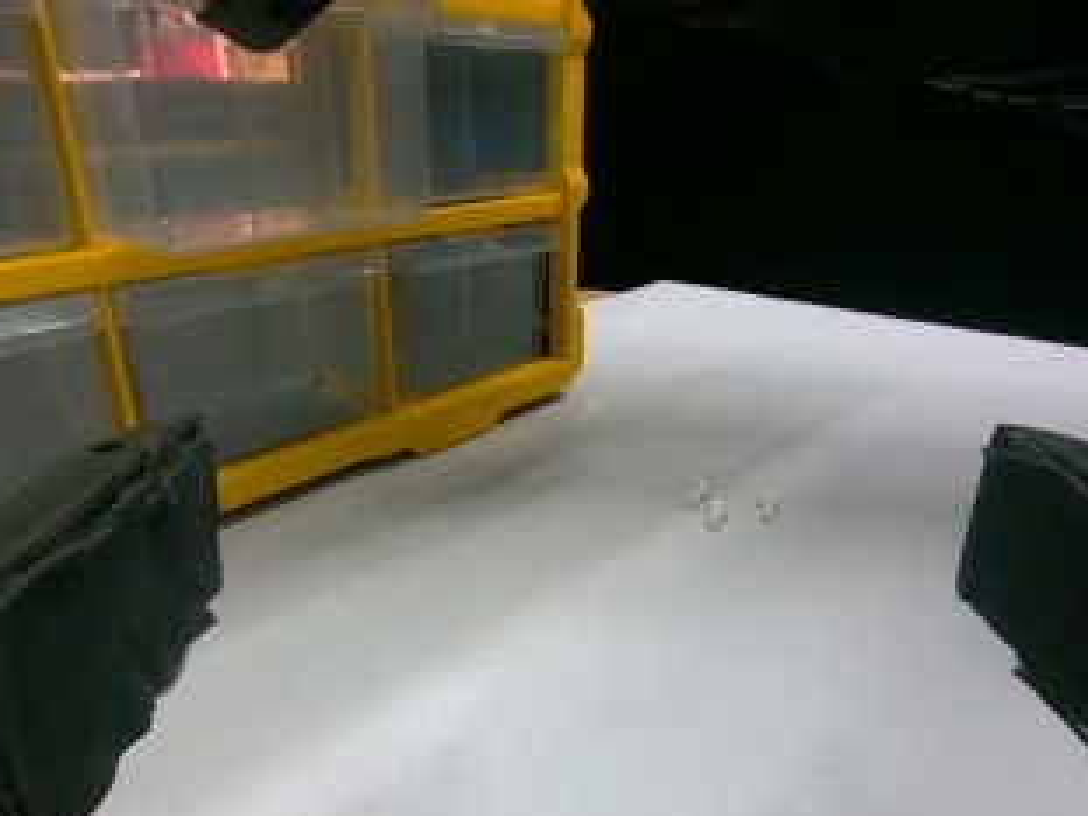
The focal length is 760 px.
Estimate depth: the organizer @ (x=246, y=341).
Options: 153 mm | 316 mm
316 mm

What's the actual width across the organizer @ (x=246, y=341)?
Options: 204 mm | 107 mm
107 mm

